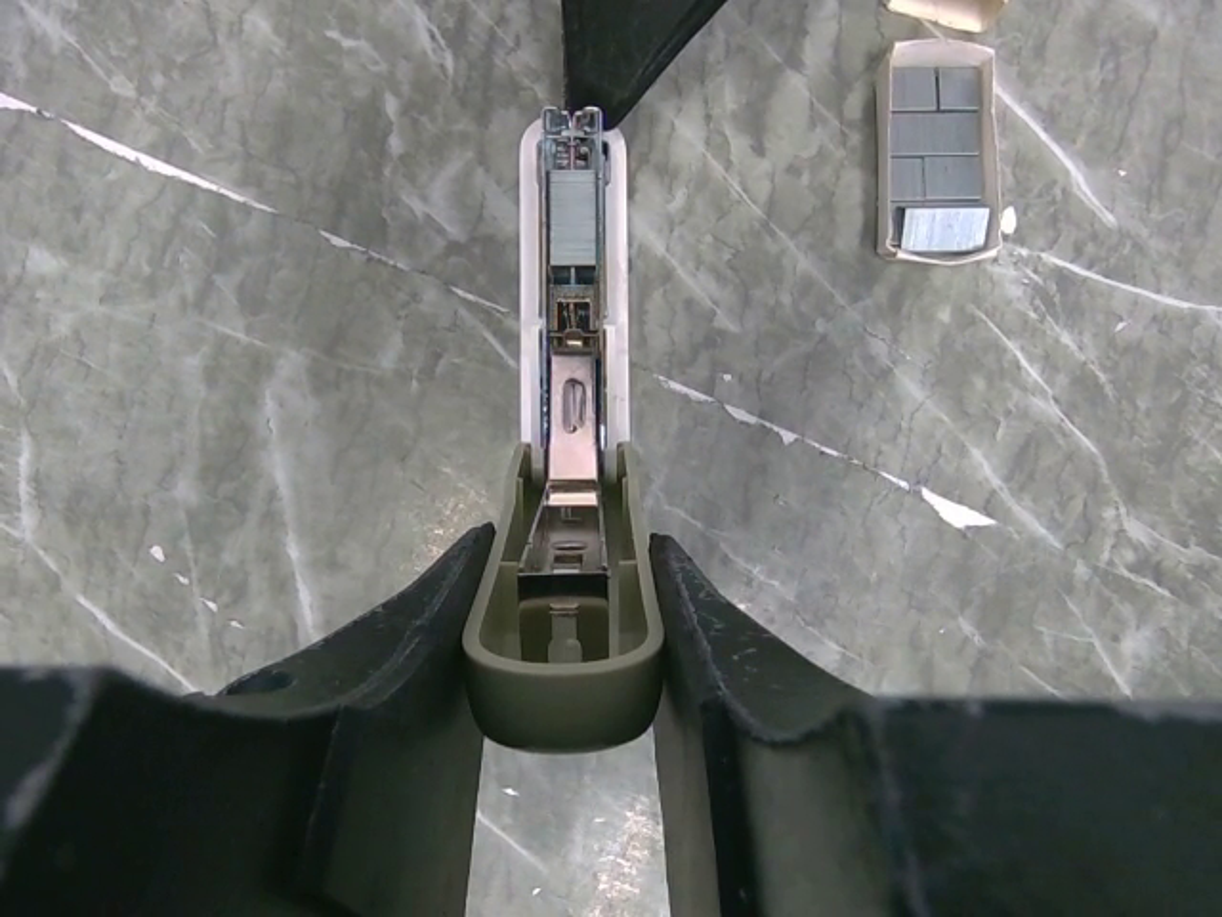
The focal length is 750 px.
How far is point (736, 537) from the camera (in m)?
0.215
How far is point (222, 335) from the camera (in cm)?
20.9
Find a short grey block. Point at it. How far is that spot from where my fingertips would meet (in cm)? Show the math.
Where the fingertips would meet: at (578, 552), depth ≈ 14.9 cm
Short grey block: at (944, 132), depth ≈ 21.2 cm
Forward = object depth - fingertip depth = 21.2 - 14.9 = 6.3 cm
Right of the fingertips ≈ 10.2 cm
Down from the fingertips ≈ -11.2 cm
Distance = sqrt(forward^2 + right^2 + down^2) = sqrt(6.3^2 + 10.2^2 + (-11.2)^2) = 16.4 cm
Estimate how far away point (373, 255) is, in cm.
21.1
